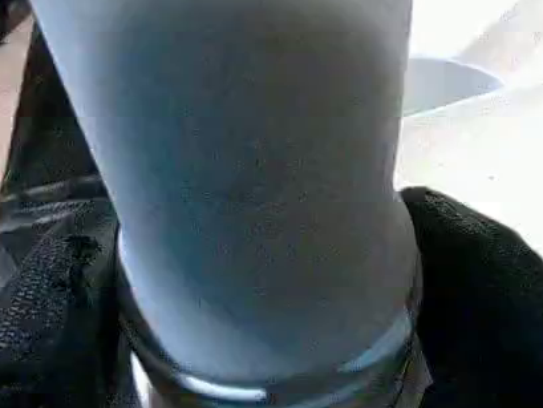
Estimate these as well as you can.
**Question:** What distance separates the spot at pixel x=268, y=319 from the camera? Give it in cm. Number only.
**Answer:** 7.3

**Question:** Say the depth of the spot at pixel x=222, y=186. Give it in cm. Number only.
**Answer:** 5.9

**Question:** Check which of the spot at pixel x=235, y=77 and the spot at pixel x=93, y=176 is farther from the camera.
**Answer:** spot at pixel x=93, y=176

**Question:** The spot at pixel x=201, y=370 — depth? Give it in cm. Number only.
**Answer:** 8.0

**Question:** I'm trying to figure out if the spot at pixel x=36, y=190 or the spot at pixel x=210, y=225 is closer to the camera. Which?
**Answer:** spot at pixel x=210, y=225

